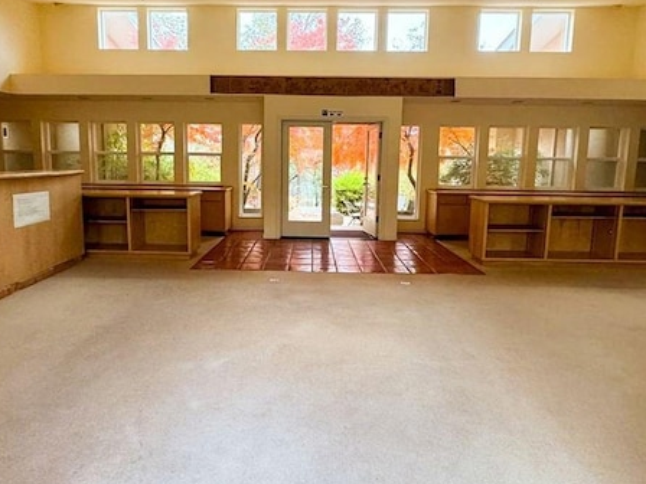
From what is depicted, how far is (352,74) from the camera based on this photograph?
7.78 meters

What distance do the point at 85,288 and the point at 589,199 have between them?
6435mm

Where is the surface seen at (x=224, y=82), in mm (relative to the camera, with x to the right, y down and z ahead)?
(-1729, -2786, 7138)

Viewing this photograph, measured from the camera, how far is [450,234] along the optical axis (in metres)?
8.08

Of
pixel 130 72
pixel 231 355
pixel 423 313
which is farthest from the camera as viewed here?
pixel 130 72

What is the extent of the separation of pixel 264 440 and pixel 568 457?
1.51 m

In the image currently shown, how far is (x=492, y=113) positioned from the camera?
815 cm

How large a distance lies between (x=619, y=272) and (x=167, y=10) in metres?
8.48

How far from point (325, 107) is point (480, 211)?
313 centimetres

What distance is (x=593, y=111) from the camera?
8.19 metres

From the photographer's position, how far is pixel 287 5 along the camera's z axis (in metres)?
7.32

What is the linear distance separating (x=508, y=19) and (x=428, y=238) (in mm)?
4337

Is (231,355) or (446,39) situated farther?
(446,39)

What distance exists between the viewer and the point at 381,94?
725cm

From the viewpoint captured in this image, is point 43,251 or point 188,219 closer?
point 43,251

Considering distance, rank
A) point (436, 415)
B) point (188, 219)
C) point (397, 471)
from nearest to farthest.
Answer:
point (397, 471), point (436, 415), point (188, 219)

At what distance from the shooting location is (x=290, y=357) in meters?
3.20

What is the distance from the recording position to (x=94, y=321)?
3.71 meters

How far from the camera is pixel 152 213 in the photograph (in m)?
6.09

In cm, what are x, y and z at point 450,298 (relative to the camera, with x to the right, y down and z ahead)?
(132, 57, 461)

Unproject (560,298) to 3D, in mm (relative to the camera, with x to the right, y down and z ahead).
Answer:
(2487, 576, 4720)

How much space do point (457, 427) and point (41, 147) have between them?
883 cm

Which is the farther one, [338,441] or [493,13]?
[493,13]
